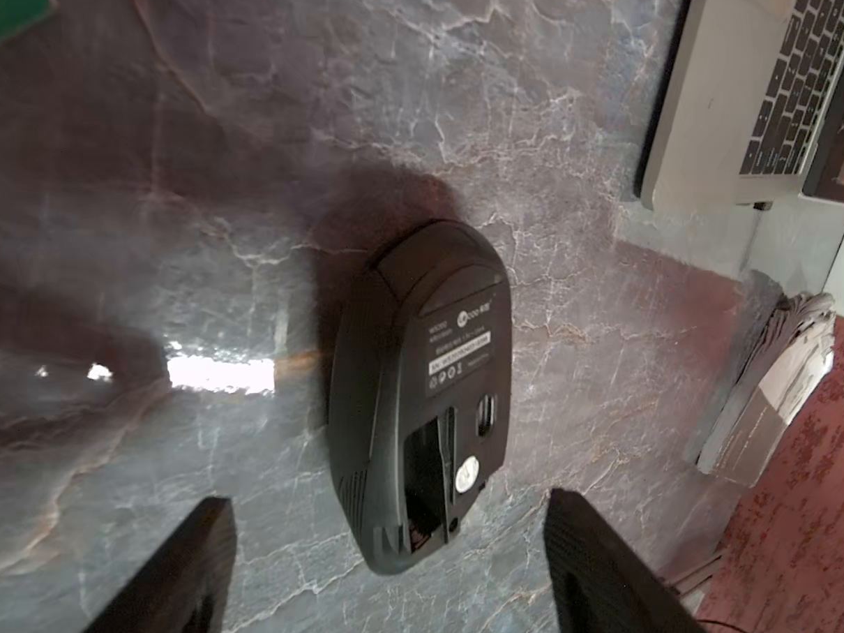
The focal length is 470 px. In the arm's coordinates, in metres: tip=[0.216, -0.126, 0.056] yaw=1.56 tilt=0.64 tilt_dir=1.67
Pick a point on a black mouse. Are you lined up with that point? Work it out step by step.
Black mouse: pixel (423, 393)
Where the gripper would land if lowered vertically: (291, 391)
Error right in the picture ≈ 0.022 m
Error up in the picture ≈ 0.008 m
Picture right, in the arm's axes = (cos(yaw), sin(yaw)) = (cos(1.56), sin(1.56)) = (0.011, 1.000)
Picture up, in the arm's axes = (-sin(yaw), cos(yaw)) = (-1.000, 0.011)
Move = error right * picture right + error up * picture up = 0.022 * (0.011, 1.000) + 0.008 * (-1.000, 0.011) = (-0.008, 0.022) m
Goal = tip + move = (0.216, -0.126) + (-0.008, 0.022) = (0.208, -0.104) m
Distance to move = sqrt((-0.008)^2 + 0.022^2) = 0.023 m
Lined up (within 0.02 m)? 0.023 >= 0.02, so no
